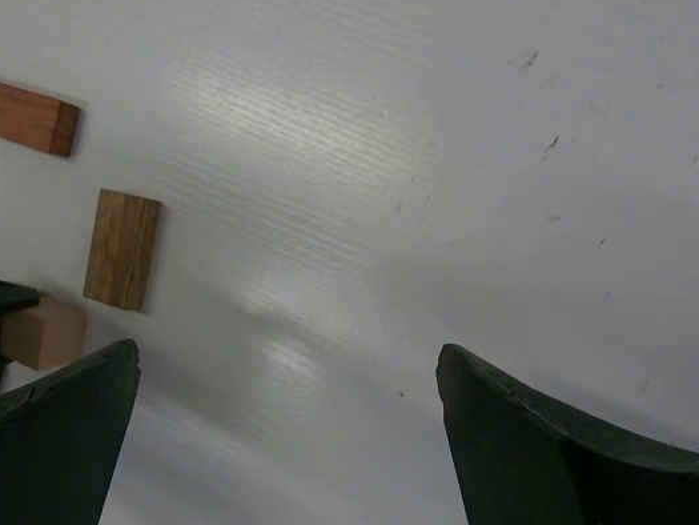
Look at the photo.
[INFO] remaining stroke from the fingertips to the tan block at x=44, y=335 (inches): 3
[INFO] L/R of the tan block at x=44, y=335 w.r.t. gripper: left
